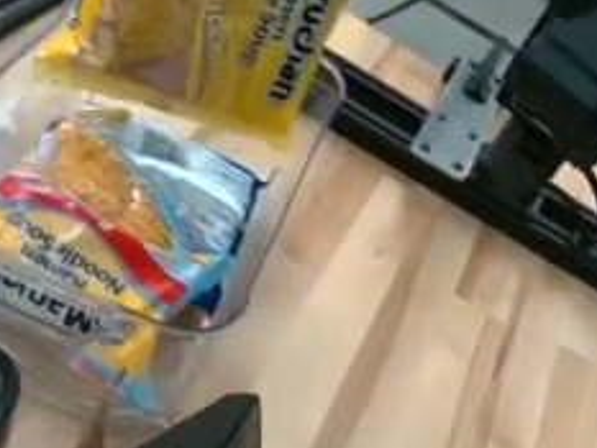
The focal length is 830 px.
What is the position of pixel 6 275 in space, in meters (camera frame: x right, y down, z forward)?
(-0.141, 0.026, 0.423)

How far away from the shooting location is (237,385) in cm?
47.1

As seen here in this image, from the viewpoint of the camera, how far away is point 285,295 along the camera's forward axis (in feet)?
1.741

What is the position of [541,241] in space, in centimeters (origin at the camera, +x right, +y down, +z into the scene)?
(19.7, 1.4, 65.1)

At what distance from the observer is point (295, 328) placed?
515 millimetres

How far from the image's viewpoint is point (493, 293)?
0.606m

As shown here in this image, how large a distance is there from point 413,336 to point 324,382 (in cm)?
8.3

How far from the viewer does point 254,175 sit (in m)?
0.546

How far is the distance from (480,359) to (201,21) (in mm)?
303

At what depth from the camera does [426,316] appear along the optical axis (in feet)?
1.849

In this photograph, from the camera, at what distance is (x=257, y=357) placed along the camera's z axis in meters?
0.489

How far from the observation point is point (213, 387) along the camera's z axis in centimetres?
46.4

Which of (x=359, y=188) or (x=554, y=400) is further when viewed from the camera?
(x=359, y=188)

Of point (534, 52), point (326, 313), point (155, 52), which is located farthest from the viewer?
point (534, 52)

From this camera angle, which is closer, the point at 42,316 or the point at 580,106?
the point at 42,316

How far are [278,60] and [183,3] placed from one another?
4.8cm

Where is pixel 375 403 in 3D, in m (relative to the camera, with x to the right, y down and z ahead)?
(0.047, 0.109, 0.495)

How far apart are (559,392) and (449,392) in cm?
9.2

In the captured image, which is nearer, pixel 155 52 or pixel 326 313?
pixel 155 52

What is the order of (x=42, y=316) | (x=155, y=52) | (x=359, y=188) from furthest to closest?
(x=359, y=188), (x=42, y=316), (x=155, y=52)

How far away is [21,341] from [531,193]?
1.310 feet

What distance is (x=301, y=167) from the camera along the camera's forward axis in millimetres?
620

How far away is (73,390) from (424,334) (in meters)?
0.234
